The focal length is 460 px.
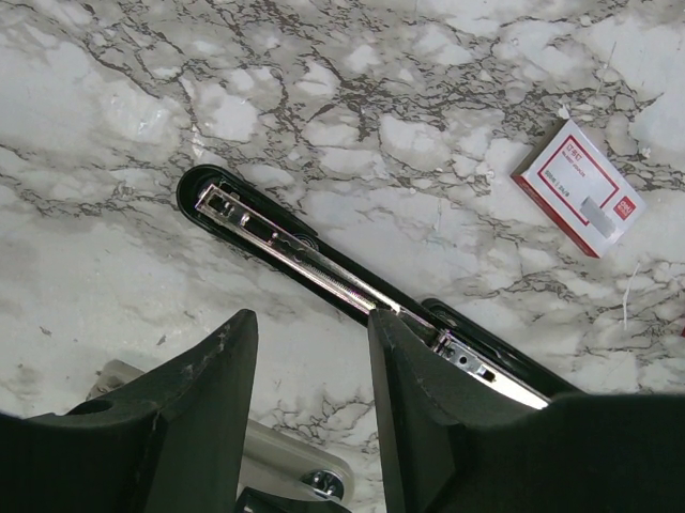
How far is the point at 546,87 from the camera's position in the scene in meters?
0.242

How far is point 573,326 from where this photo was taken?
0.271 meters

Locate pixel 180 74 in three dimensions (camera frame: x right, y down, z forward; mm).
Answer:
(-75, -84, 214)

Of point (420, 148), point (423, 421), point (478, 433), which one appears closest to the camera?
point (478, 433)

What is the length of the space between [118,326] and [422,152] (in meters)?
0.178

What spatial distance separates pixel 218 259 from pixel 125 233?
0.046 meters

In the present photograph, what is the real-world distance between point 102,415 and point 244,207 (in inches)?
5.69

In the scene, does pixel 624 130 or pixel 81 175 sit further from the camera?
pixel 624 130

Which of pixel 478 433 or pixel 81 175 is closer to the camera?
pixel 478 433

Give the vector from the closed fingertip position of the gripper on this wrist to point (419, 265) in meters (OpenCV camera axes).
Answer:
(0.050, -0.016, 0.101)

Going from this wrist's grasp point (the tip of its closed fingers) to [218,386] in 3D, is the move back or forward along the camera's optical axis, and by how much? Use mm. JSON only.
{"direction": "back", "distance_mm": 52}

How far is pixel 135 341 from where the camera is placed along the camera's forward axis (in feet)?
0.766

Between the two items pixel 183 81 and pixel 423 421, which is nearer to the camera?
pixel 423 421

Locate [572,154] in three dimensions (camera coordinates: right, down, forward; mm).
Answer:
(119, -53, 239)

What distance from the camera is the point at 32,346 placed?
0.226 m

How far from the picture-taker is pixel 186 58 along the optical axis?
0.699ft

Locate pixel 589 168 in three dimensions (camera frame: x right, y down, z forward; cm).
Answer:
(12.9, -4.6, 24.3)

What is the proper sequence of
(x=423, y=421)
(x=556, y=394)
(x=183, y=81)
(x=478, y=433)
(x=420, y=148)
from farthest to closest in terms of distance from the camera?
(x=556, y=394) > (x=420, y=148) > (x=183, y=81) > (x=423, y=421) > (x=478, y=433)

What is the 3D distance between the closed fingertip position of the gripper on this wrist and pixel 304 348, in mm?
104

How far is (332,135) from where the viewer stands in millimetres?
230

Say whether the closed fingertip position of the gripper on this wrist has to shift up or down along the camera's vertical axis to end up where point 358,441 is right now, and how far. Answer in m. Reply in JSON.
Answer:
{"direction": "down", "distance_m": 0.086}

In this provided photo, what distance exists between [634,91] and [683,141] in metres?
0.043

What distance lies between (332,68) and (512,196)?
4.55 inches

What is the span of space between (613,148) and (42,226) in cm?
29.7

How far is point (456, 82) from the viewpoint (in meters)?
0.234

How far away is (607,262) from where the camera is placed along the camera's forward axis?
0.267 meters

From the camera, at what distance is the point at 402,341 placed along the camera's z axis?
0.111 metres
